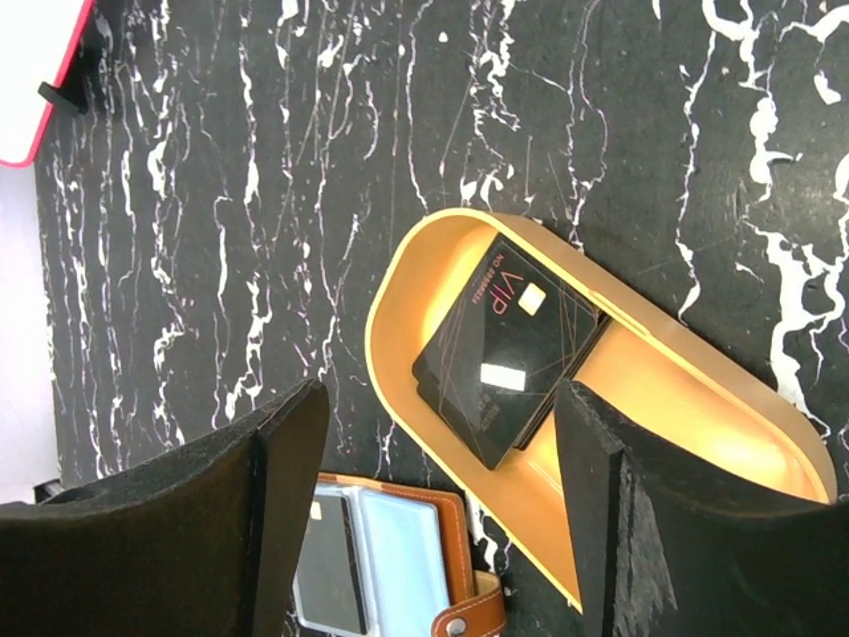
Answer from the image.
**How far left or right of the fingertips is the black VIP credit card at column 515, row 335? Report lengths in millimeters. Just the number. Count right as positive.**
+28

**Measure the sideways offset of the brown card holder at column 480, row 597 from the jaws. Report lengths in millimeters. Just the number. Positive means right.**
+14

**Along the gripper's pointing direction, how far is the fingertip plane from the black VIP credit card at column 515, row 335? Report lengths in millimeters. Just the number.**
66

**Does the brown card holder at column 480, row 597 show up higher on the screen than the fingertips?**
no

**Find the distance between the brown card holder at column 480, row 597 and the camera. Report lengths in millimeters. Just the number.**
272

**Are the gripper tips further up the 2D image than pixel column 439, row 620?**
yes

